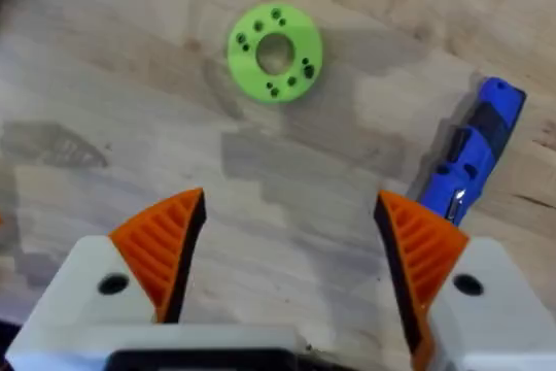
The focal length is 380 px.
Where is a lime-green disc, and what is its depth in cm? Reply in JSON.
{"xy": [273, 19], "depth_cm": 34.6}
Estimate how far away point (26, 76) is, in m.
0.367
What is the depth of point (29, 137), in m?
0.385
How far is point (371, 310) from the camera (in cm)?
46.8
